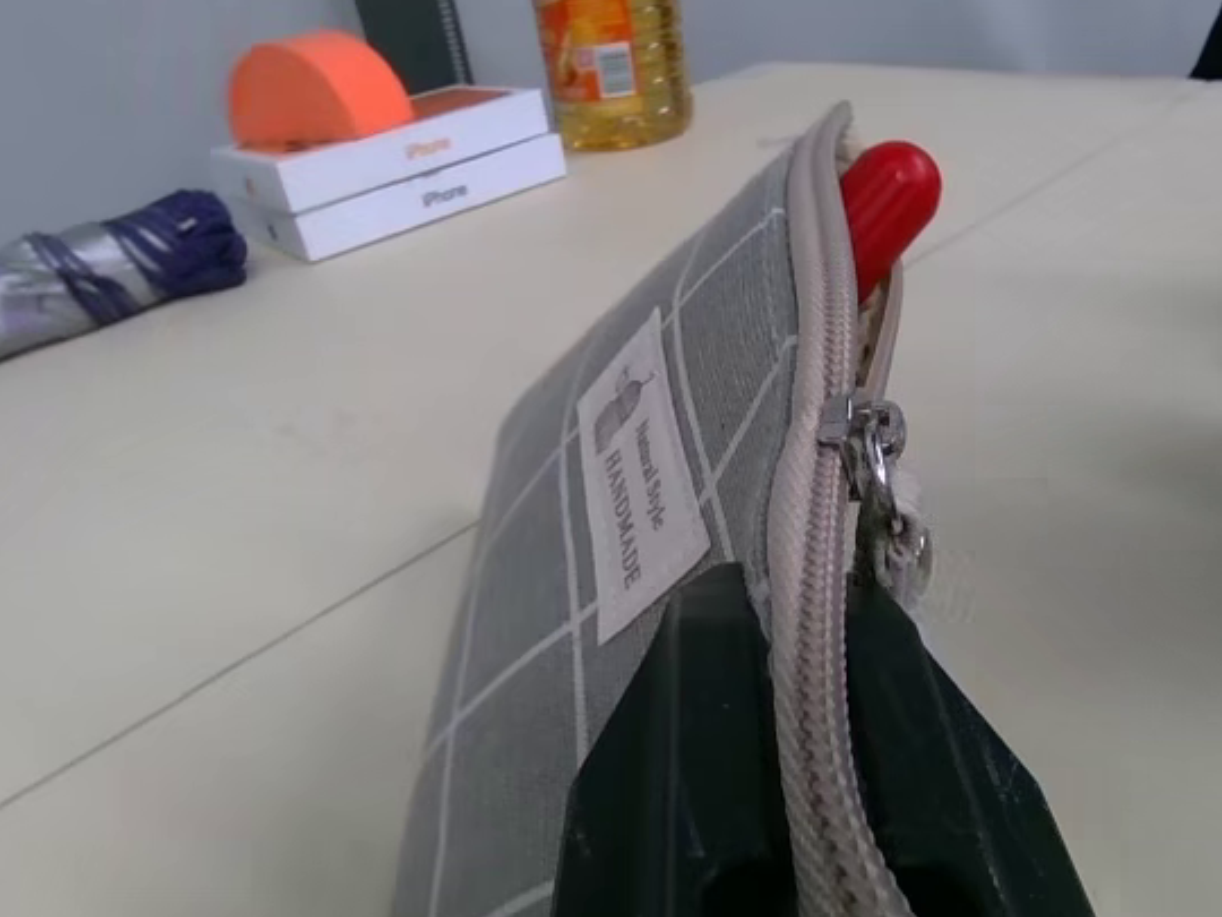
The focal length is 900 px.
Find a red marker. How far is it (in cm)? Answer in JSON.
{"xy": [888, 200], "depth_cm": 12.9}
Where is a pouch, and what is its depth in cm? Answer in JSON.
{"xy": [643, 492], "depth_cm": 13.2}
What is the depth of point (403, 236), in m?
0.52
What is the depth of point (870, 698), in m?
0.07
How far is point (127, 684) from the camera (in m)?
0.22
